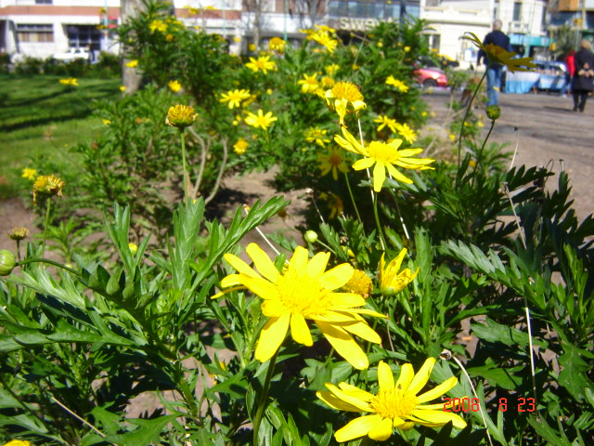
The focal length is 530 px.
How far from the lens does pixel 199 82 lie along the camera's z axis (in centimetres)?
457

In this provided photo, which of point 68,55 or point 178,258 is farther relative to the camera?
point 68,55

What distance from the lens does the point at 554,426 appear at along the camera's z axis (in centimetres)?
100

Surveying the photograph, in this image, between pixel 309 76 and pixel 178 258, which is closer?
pixel 178 258

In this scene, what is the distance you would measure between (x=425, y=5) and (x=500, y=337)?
4154 cm

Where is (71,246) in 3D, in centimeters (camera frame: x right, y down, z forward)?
(-133, 14, 310)

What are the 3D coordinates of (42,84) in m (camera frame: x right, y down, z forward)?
(-7.00, -3.81, 14.52)

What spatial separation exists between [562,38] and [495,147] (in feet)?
147

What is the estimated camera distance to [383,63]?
130 inches

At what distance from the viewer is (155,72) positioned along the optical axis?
452 cm

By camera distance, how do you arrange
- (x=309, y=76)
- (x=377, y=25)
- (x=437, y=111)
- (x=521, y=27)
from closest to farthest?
1. (x=309, y=76)
2. (x=377, y=25)
3. (x=437, y=111)
4. (x=521, y=27)

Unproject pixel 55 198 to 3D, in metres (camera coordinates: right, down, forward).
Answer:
(-1.79, -0.18, 3.92)

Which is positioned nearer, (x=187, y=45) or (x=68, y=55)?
(x=187, y=45)

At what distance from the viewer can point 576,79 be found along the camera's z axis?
11383mm

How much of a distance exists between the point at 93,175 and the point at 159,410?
2.25 metres

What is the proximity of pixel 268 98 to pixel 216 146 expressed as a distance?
1.76 ft

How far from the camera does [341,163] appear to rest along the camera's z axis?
6.94ft

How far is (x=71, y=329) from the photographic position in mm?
816

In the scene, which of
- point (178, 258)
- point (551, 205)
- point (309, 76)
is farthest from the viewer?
point (309, 76)

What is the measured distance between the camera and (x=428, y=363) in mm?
872

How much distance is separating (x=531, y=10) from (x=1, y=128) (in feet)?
140

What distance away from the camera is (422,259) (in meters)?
1.12

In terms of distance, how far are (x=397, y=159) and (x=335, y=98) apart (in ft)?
1.13
